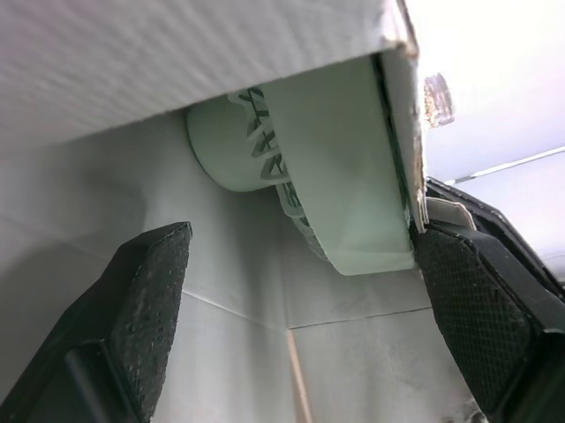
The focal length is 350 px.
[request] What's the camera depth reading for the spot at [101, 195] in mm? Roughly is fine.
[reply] roughly 95 millimetres
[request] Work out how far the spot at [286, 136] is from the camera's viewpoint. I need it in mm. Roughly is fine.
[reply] roughly 74 millimetres
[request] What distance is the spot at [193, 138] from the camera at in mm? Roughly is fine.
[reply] roughly 147 millimetres
